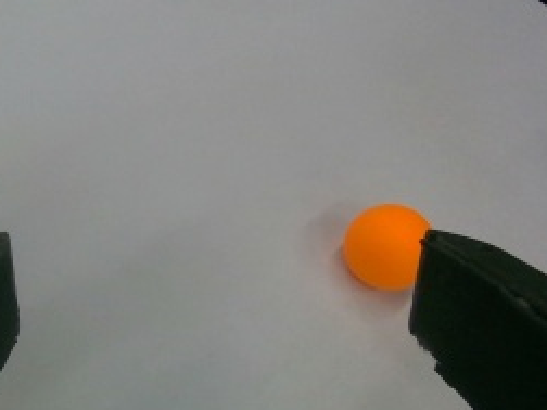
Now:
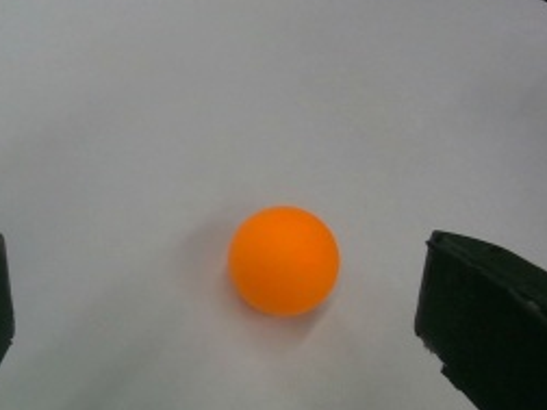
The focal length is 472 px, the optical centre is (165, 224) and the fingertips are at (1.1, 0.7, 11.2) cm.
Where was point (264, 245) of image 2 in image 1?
[374, 234]
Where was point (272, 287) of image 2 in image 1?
[381, 265]
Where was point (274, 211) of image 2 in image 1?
[384, 207]
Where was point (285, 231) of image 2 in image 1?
[392, 223]
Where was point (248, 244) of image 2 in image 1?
[361, 232]
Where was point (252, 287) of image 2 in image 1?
[363, 266]
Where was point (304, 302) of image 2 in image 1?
[405, 280]
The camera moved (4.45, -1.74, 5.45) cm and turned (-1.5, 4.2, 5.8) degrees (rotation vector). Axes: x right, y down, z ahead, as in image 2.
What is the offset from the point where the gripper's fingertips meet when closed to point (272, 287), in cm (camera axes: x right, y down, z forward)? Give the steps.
In image 1: (381, 265)
Lens distortion: small
Corrected for the turn = (381, 265) rotated by (1.5, -4.2, -5.8) degrees = (343, 232)
Parallax in x = 343 - 272 = 71 px
Pixels from centre = 343 - 165 = 178 px
Depth = (focal length · move right - pixels from centre · move ahead) / parallax = (472 · 4.45 - 178 · 5.45) / 71 = (2100.4 - 970.1) / 71 = 1130.3 / 71 = 15.9 cm
Right of the camera = (x - centre x) · depth / focal length = (272 - 165) · 15.9 / 472 = 3.6 cm
Down from the camera = (y - centre y) · depth / focal length = (287 - 224) · 15.9 / 472 = 2.1 cm
Offset = (right, down, depth) - fingertips = (3.6, 2.1, 15.9) - (1.1, 0.7, 11.2) = (2.5, 1.4, 4.7) cm
Is that point where the fingertips would close? no
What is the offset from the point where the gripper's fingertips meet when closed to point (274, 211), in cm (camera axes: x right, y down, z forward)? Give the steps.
In image 1: (384, 207)
Lens distortion: small
Corrected for the turn = (384, 207) rotated by (1.5, -4.2, -5.8) degrees = (340, 176)
Parallax in x = 340 - 274 = 66 px
Pixels from centre = 340 - 165 = 175 px
Depth = (focal length · move right - pixels from centre · move ahead) / parallax = (472 · 4.45 - 175 · 5.45) / 66 = (2100.4 - 953.75) / 66 = 1146.65 / 66 = 17.4 cm
Right of the camera = (x - centre x) · depth / focal length = (274 - 165) · 17.4 / 472 = 4.0 cm
Down from the camera = (y - centre y) · depth / focal length = (211 - 224) · 17.4 / 472 = -0.5 cm
Offset = (right, down, depth) - fingertips = (4.0, -0.5, 17.4) - (1.1, 0.7, 11.2) = (2.9, -1.2, 6.2) cm
Is that point where the fingertips would close? no
